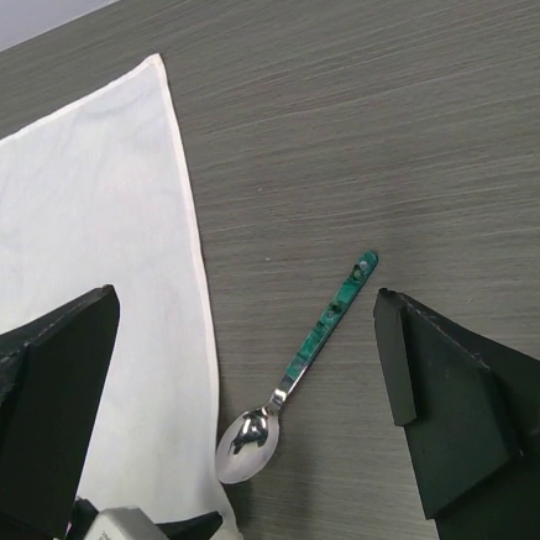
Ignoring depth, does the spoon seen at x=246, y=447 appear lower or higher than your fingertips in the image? In the image, the spoon seen at x=246, y=447 appears lower than the fingertips.
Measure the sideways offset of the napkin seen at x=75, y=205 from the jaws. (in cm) That's 20.0 centimetres to the left.
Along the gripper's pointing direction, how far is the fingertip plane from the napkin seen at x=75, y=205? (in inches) Around 11.7 inches forward.
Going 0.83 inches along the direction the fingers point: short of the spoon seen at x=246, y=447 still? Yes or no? yes
